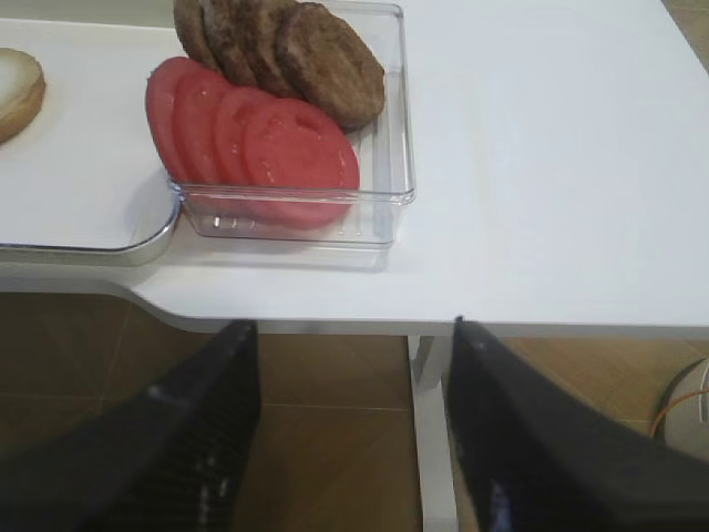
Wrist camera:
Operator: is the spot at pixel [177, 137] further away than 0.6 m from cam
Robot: Nope
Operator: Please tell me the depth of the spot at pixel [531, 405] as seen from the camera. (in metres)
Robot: Approximately 0.081 m
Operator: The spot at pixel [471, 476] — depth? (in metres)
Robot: Approximately 0.106 m
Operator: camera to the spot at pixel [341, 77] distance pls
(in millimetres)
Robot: Approximately 363 mm
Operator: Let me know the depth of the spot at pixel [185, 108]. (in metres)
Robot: Approximately 0.289 m
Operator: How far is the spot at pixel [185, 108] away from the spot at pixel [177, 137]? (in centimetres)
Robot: Approximately 1.9 cm
